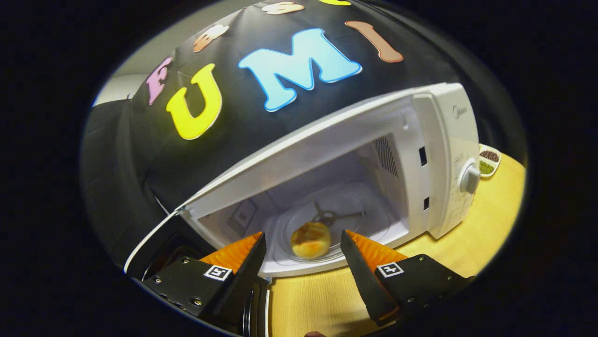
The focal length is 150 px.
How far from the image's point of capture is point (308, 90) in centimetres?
40.9

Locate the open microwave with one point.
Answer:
[439,154]

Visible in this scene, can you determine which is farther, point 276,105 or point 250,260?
point 276,105

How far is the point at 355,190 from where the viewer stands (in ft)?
1.09

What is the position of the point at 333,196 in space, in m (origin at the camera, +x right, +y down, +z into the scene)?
(0.072, 0.058, 0.349)

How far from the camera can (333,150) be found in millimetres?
113

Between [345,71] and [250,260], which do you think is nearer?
[250,260]

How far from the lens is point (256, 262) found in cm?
10.3

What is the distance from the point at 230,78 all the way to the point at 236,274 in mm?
612

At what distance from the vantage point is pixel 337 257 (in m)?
0.19

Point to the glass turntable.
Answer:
(355, 220)

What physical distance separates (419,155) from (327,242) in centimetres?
18.3

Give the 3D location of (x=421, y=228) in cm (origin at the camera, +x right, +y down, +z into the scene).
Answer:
(17.1, 8.9, 15.9)

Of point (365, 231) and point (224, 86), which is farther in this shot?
point (224, 86)

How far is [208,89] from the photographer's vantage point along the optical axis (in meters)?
0.41

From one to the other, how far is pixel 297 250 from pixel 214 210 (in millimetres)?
137

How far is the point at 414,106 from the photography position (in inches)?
3.62

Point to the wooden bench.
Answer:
[486, 243]

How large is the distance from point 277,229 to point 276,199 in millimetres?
100

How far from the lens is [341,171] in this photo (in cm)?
38.3

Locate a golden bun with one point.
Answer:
[310, 240]
